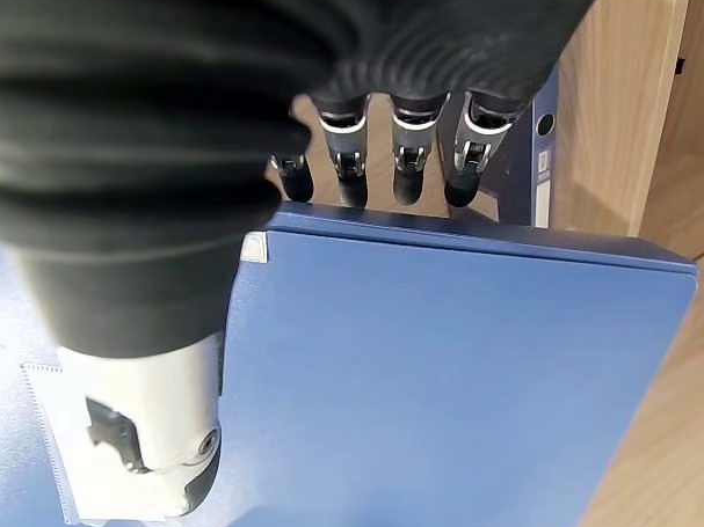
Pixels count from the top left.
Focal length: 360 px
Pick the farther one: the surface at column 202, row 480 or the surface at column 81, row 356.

The surface at column 202, row 480 is farther.

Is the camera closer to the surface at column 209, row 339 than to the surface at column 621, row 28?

yes

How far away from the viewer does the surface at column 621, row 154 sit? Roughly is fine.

About 435 millimetres.

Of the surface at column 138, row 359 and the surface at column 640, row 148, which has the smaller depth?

The surface at column 138, row 359, by the look of it.

